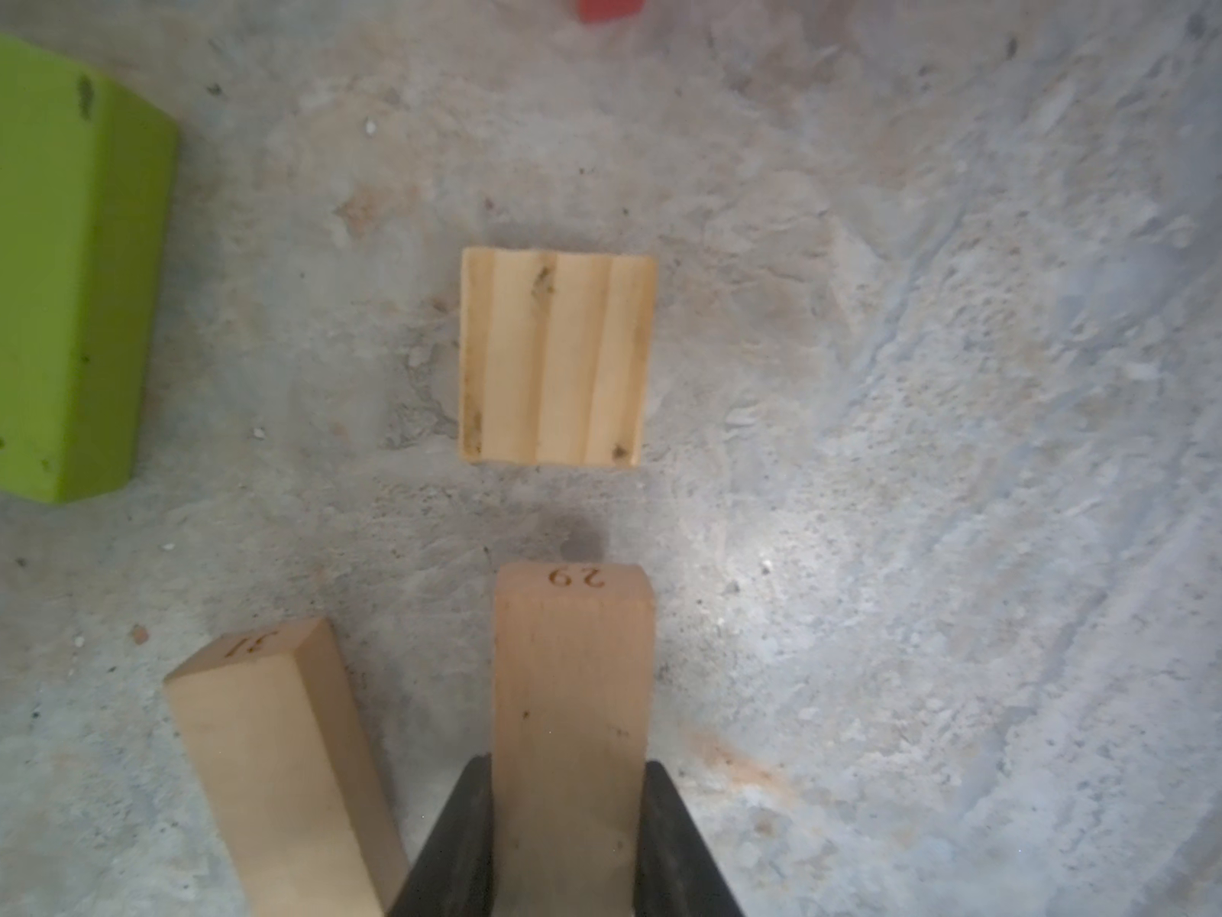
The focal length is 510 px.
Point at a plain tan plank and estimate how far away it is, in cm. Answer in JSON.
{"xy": [573, 675], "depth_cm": 7.9}
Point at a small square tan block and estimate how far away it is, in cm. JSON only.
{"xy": [555, 356], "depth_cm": 7.9}
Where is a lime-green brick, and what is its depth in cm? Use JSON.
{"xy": [13, 263], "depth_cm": 7.5}
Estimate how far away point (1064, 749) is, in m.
0.109
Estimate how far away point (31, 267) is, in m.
0.075
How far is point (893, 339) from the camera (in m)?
0.093
